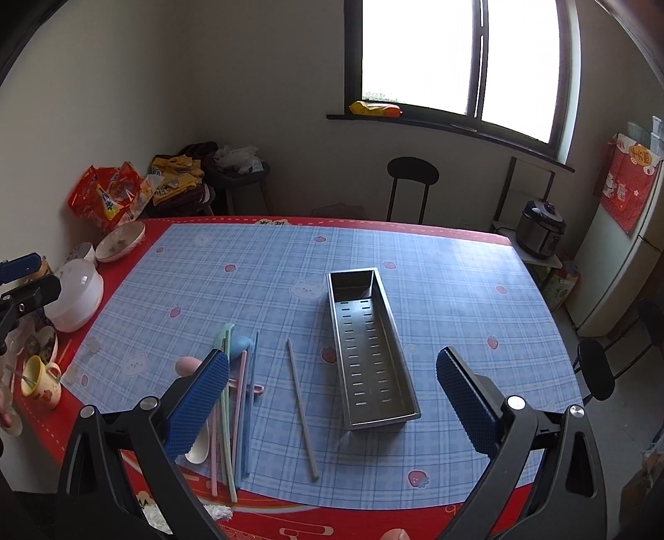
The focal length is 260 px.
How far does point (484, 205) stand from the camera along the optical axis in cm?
130.2

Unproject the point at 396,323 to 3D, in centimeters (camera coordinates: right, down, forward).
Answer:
(11.7, 8.3, 43.8)

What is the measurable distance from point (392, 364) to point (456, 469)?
0.20 metres

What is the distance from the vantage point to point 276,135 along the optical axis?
46.49 inches

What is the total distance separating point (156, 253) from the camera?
59.9 cm

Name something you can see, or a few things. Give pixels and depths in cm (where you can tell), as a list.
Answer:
- blue spoon [241,345]: 38.3 cm
- long metal tray [367,345]: 40.5 cm
- yellow cup [40,380]

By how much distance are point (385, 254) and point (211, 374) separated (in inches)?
20.71

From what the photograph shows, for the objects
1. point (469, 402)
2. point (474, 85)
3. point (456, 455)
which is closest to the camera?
point (469, 402)

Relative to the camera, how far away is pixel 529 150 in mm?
1005

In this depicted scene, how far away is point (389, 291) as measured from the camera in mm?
496

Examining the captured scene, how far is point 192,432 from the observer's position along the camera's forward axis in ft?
0.24

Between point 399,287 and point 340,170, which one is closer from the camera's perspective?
point 399,287

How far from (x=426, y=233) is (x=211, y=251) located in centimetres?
56.7

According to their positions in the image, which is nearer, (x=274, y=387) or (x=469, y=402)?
(x=469, y=402)

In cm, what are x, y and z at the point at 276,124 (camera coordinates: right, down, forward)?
(-28.2, -78.8, 114.1)

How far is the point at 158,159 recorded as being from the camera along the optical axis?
0.89 meters

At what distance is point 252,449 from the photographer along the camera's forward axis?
277 millimetres

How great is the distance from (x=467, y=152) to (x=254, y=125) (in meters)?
1.15
